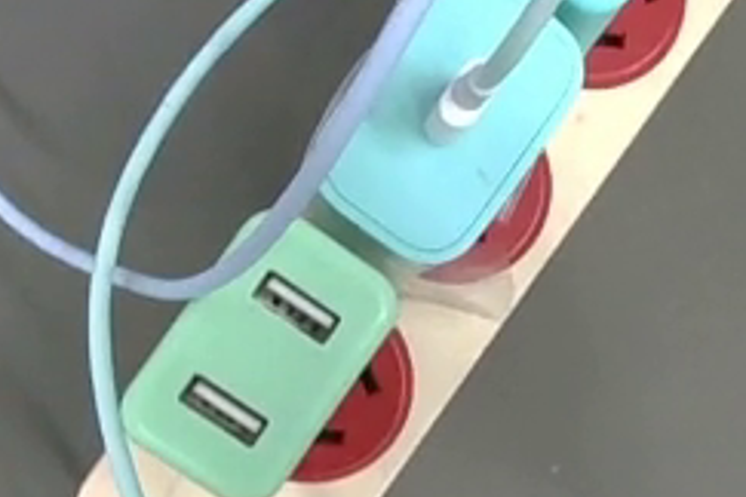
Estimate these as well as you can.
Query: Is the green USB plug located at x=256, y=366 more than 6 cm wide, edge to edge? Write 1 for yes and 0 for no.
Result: 0
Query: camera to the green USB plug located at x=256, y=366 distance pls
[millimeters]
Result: about 171 mm
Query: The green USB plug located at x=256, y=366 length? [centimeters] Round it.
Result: about 4 cm
